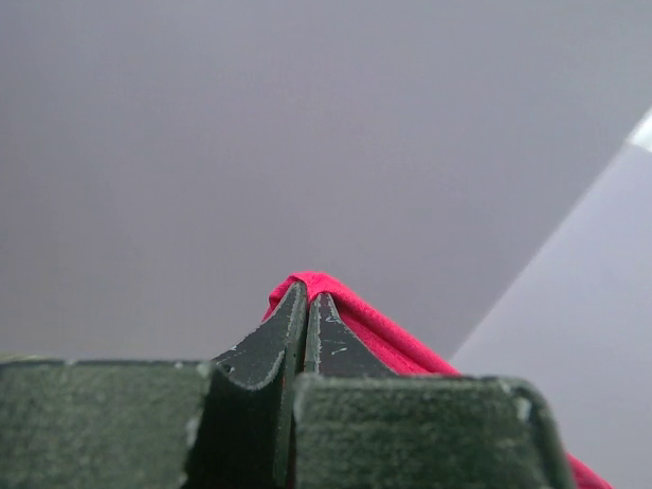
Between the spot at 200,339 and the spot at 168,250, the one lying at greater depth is the spot at 200,339.
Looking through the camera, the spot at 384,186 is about 784 millimeters away.
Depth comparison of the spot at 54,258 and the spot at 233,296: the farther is the spot at 233,296.
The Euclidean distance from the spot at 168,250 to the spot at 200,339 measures 230 millimeters.
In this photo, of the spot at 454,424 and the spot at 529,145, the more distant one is the spot at 529,145.
